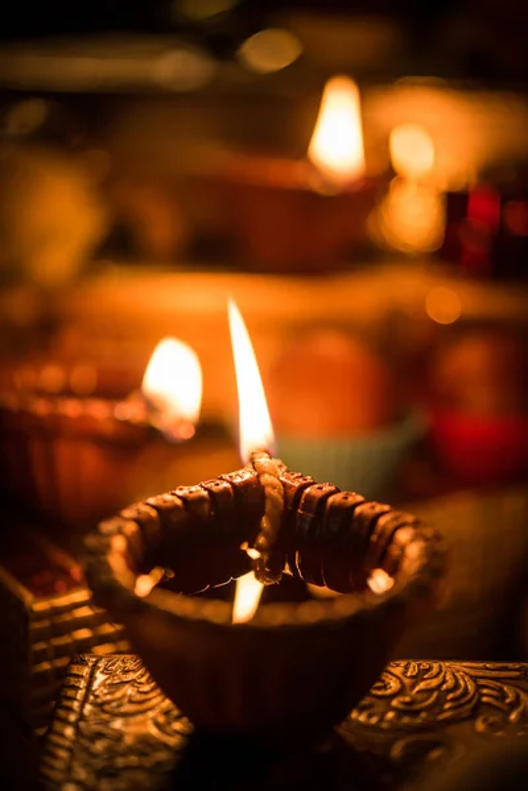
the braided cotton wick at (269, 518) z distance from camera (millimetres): 279
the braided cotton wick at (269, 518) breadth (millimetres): 4
